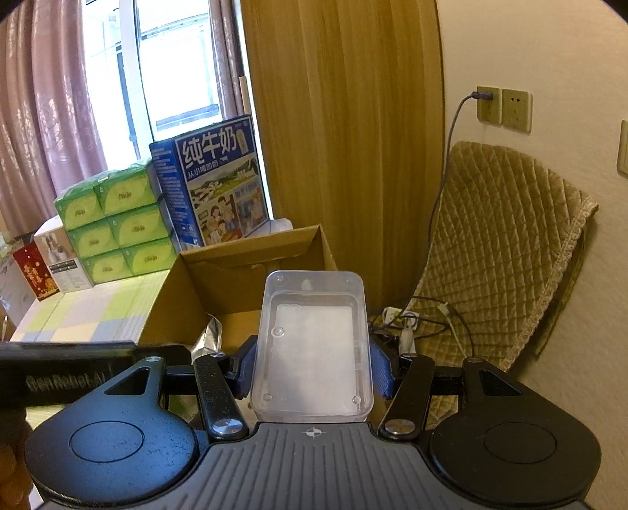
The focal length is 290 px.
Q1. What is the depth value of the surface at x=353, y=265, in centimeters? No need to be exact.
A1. I'd say 88 centimeters.

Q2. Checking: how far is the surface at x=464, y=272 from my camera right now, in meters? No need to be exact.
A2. 0.66 meters from the camera.

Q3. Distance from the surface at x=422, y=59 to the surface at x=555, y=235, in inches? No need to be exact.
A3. Looks like 21 inches.

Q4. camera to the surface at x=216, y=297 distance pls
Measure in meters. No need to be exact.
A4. Around 0.44 meters.

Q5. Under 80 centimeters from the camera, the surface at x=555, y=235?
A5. yes

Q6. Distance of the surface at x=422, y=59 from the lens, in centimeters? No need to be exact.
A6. Roughly 58 centimeters from the viewpoint.

